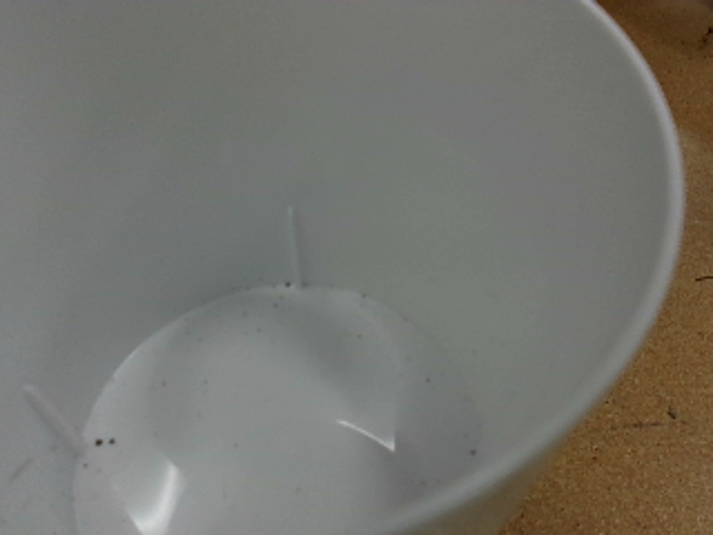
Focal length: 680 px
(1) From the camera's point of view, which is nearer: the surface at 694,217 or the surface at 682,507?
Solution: surface at 682,507
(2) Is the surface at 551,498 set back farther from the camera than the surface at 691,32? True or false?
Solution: False.
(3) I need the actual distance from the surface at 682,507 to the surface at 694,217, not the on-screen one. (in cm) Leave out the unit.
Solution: 22.3
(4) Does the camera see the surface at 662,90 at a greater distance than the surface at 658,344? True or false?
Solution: True.
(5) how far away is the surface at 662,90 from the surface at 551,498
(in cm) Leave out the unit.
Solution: 40.0
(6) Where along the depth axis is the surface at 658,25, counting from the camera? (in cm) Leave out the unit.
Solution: 67.1
